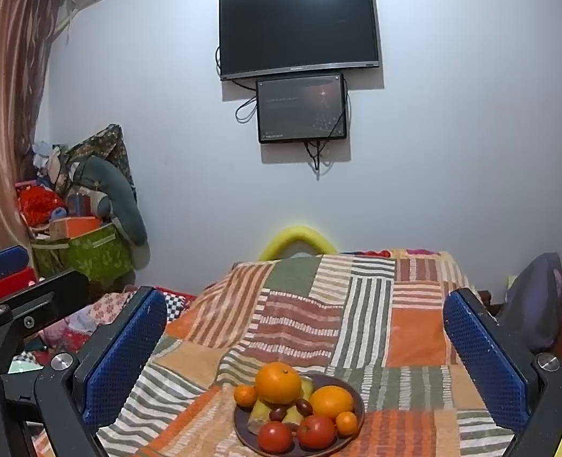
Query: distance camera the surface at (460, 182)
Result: ~1.36 meters
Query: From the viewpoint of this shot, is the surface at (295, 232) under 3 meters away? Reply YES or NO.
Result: YES
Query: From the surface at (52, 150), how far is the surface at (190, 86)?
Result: ~0.97 meters
